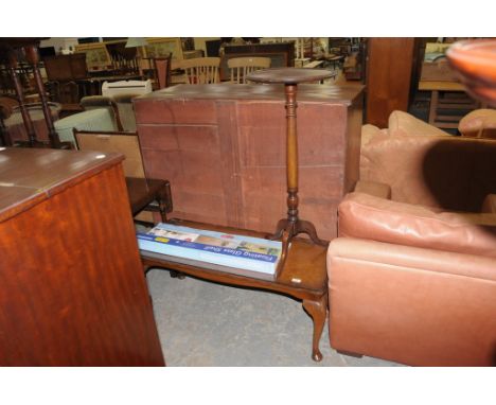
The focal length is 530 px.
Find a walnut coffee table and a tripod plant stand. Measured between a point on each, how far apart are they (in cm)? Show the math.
Walnut coffee table: pixel (288, 281), depth ≈ 230.8 cm
Tripod plant stand: pixel (291, 148), depth ≈ 224.6 cm
Offset across the image ≈ 57.6 cm
Depth offset = 230.8 − 224.6 = 6.2 cm
Total distance = √(offset across the image² + depth offset²) = √(57.6² + 6.2²) = 57.9 cm
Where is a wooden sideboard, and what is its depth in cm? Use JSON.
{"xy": [250, 152], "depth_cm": 255.2}
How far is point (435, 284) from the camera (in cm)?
193.4
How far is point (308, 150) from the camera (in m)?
2.462
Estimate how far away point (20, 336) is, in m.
1.522
